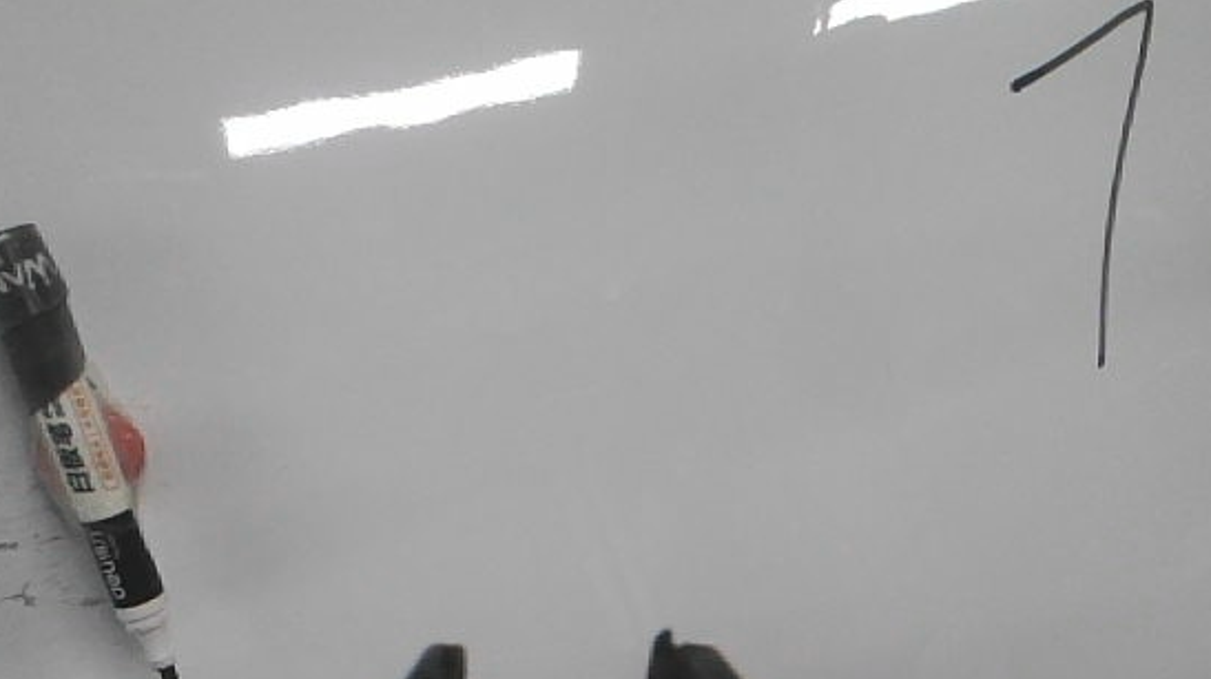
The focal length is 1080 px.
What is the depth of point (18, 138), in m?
0.300
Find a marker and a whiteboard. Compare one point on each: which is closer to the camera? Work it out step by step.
Marker: at (27, 295), depth ~ 28.6 cm
Whiteboard: at (696, 335), depth ~ 38.4 cm
Comparison: 28.6 < 38.4
Answer: marker
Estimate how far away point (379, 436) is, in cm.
35.5
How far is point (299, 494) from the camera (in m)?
0.351
